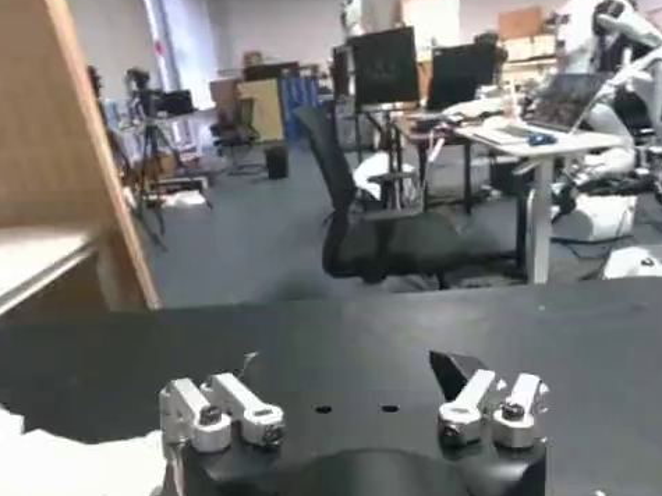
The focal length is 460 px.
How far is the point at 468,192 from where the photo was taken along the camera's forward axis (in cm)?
341.6

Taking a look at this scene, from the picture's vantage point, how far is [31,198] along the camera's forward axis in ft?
4.86

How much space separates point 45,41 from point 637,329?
5.258 feet

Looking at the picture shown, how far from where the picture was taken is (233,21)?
6.35 m

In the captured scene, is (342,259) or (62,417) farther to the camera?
(342,259)

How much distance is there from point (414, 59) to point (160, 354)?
82.91 inches

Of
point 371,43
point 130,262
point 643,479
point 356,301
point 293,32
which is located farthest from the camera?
point 293,32

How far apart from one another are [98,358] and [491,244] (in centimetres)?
256.4

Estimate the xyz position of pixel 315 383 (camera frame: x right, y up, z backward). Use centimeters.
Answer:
(-1.7, -14.8, -49.4)

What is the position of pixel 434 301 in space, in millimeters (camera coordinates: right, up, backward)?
(143, -75, -633)

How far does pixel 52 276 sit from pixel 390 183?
139.4cm

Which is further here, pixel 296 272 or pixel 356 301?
pixel 296 272

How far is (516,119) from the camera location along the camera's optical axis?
206.7 centimetres

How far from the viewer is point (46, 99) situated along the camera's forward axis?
137.9 centimetres

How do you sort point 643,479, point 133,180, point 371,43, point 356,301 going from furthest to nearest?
1. point 133,180
2. point 371,43
3. point 356,301
4. point 643,479

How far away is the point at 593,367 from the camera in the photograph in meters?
0.47

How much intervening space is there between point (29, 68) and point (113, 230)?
1.832ft

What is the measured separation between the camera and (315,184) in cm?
493.5

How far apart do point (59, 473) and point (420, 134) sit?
217.3 centimetres

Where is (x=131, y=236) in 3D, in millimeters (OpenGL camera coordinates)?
(-537, 32, -1213)

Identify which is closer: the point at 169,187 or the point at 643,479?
the point at 643,479

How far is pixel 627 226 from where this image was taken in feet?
8.47

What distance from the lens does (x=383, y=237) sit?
1627mm
